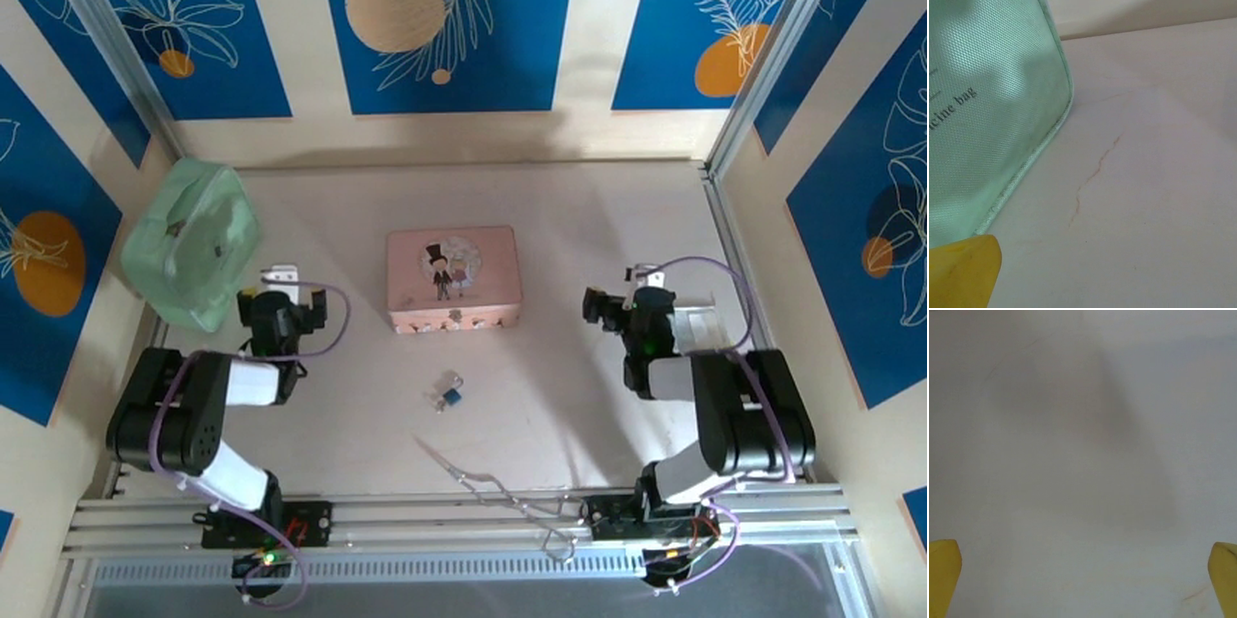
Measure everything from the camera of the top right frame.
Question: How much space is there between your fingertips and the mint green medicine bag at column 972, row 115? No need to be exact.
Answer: I'd put it at 0.15 m.

